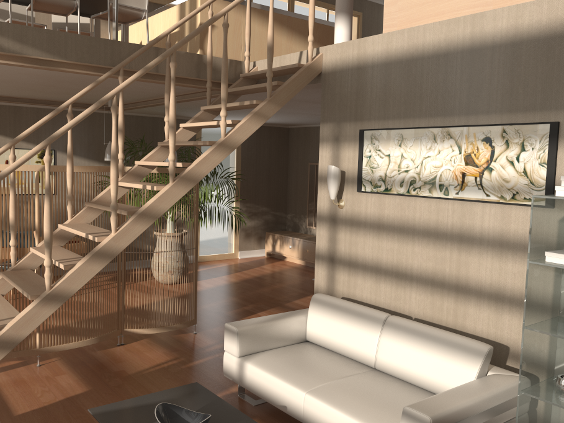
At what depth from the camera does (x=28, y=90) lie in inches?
253

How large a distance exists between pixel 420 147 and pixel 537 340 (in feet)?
5.20

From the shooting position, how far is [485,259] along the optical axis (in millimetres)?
3505

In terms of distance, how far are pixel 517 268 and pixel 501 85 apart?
1.12 metres

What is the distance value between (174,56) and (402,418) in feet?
8.93

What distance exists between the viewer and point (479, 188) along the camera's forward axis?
11.5 ft

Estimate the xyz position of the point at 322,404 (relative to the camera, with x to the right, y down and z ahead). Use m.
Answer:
(0.23, 1.09, 3.10)

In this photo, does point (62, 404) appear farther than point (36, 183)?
No

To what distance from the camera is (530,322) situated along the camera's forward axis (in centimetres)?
269

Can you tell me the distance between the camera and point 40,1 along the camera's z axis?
510cm

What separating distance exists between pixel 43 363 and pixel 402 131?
11.3 ft

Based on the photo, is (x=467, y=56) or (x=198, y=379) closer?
(x=467, y=56)

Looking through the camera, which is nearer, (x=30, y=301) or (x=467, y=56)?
(x=467, y=56)

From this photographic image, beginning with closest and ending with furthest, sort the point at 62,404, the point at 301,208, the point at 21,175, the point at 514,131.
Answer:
1. the point at 514,131
2. the point at 62,404
3. the point at 21,175
4. the point at 301,208

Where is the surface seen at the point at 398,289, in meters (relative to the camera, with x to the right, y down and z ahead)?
(0.86, 0.58, 4.06)

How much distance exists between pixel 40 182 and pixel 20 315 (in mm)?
4726

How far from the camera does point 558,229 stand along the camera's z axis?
2.79 metres

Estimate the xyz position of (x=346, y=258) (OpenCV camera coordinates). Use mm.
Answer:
(525, 386, 4480)

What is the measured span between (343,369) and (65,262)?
6.42 ft

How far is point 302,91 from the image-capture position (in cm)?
524

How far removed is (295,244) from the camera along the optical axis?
9.33 m

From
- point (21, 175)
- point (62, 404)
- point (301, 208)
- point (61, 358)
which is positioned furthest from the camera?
point (301, 208)

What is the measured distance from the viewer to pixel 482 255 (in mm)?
3521
